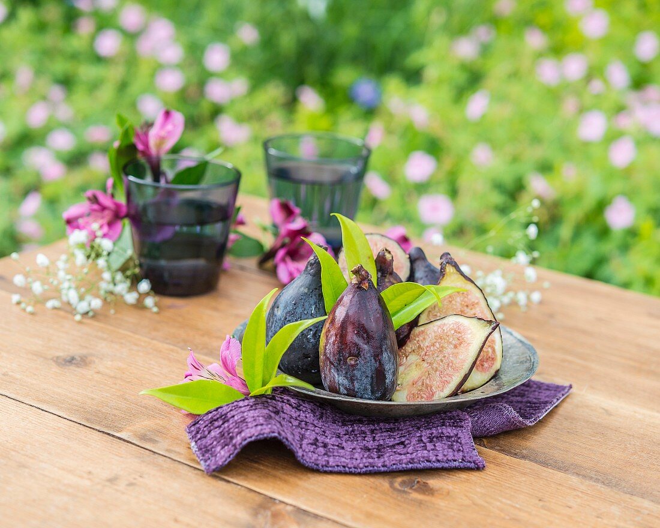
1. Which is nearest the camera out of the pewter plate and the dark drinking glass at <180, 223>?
pewter plate
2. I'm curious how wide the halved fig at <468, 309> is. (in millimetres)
43
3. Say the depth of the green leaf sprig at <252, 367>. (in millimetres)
640
